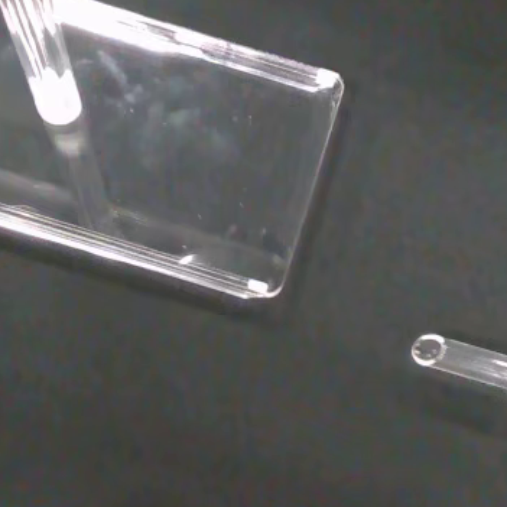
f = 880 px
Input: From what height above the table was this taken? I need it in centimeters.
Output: It's 30.1 cm up.
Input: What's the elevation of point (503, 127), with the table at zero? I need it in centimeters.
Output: It's 0.0 cm up.
